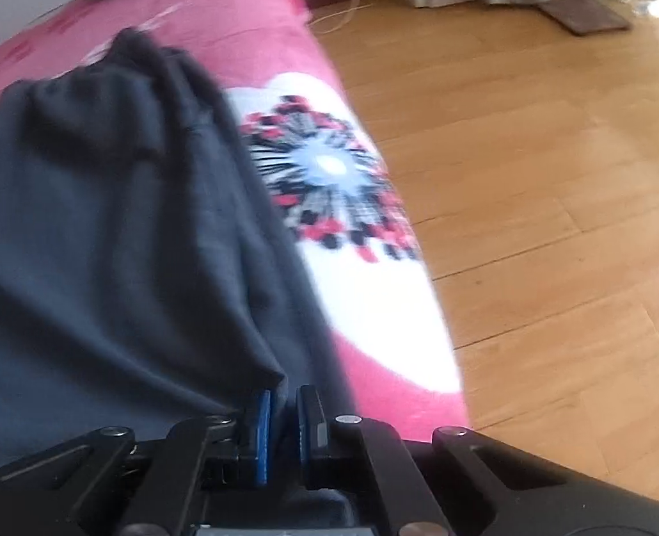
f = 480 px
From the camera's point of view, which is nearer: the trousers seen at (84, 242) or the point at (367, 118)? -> The trousers seen at (84, 242)
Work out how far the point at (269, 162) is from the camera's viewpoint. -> ~0.259 m
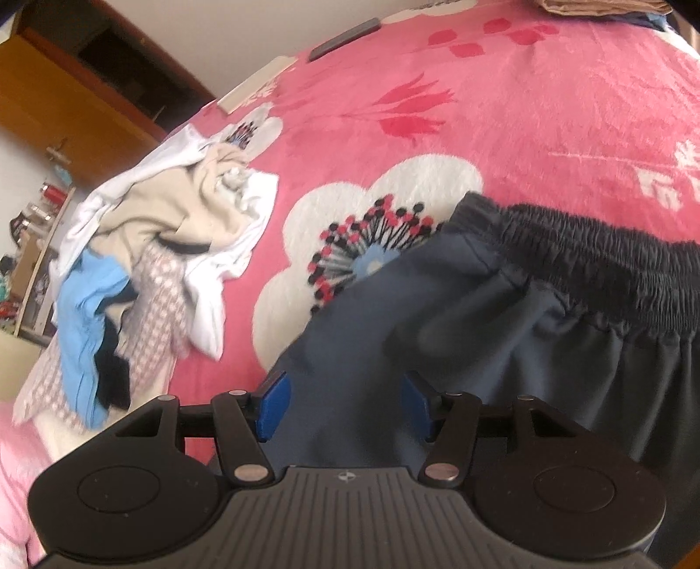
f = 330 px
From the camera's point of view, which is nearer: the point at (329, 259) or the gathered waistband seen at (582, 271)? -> The gathered waistband seen at (582, 271)
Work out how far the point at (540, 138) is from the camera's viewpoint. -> ~0.219 m
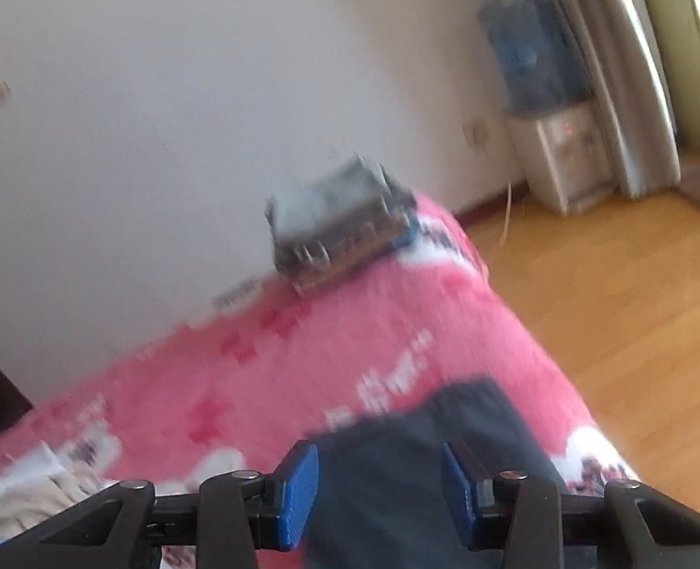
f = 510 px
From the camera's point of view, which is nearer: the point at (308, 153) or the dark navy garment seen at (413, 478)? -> The dark navy garment seen at (413, 478)
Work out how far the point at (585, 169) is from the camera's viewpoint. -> ~1.584 m
